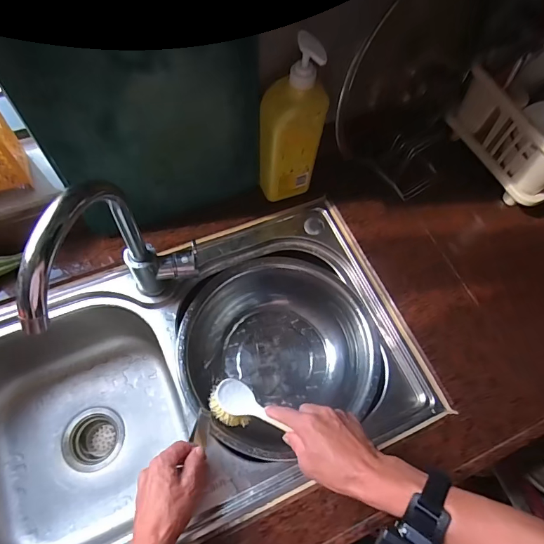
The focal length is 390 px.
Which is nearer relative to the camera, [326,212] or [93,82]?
[93,82]

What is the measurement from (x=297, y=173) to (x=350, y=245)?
0.159 meters

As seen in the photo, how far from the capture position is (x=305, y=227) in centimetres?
71.9

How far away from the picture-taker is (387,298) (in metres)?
0.655

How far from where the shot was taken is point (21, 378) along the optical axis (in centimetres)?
73.0

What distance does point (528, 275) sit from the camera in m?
0.681

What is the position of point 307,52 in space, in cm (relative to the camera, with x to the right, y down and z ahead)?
(4.6, -27.8, 49.6)

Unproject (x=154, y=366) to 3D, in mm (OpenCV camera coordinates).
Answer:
(-233, 187, 776)

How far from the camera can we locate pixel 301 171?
2.161 feet

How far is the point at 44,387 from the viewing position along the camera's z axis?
74.5 centimetres

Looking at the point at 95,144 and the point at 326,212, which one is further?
the point at 326,212

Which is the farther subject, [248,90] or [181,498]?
[248,90]

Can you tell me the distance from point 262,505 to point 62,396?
1.492 feet

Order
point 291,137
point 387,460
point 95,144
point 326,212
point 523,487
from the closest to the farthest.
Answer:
point 387,460
point 95,144
point 291,137
point 326,212
point 523,487

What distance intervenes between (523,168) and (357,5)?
1.316 ft

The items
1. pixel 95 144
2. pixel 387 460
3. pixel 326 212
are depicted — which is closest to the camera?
pixel 387 460

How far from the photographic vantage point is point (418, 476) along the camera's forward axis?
39.7 cm

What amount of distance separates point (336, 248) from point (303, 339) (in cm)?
17.8

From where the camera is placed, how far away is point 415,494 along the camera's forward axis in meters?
0.374

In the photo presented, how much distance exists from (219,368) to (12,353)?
383 millimetres

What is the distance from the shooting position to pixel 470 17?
25.04 inches

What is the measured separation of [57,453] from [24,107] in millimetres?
596

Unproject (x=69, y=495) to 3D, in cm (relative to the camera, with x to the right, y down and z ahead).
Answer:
(-35.4, 39.1, 68.5)
